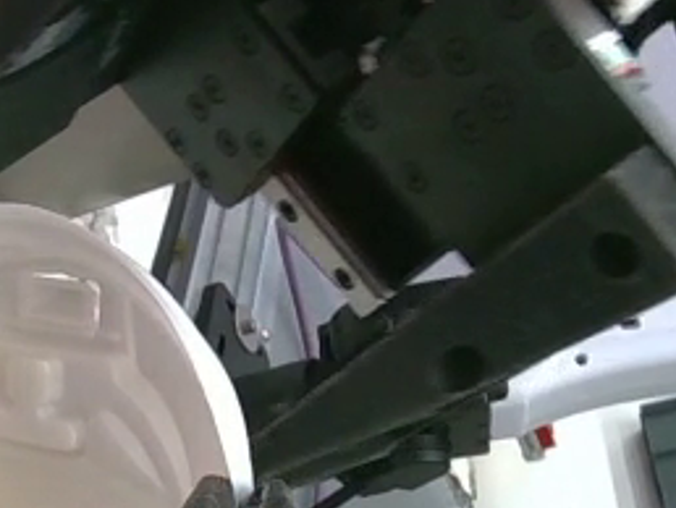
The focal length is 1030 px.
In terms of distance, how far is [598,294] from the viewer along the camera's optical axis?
0.161 m

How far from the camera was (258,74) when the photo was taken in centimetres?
21.2

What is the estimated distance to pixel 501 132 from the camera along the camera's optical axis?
0.583 feet

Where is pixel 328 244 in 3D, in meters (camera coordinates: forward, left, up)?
(0.232, 0.002, 0.002)

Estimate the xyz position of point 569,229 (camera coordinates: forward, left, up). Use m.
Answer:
(0.160, -0.035, 0.003)

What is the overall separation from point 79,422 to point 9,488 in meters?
0.018

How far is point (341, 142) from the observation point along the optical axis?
0.226 metres

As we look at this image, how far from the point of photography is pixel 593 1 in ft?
0.560

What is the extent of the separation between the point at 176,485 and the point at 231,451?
1.3cm

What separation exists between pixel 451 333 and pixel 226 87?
0.260 feet

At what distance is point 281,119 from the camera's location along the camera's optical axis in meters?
0.215

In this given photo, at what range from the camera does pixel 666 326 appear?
1.475ft

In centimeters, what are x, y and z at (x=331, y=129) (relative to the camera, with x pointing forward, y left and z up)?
(22.3, 0.2, 2.6)

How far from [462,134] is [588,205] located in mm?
32

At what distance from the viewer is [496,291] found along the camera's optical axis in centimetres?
16.9

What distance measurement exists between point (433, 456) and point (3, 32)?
0.308 meters

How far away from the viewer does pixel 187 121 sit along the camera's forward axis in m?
0.233

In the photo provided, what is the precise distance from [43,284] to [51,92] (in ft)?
0.184
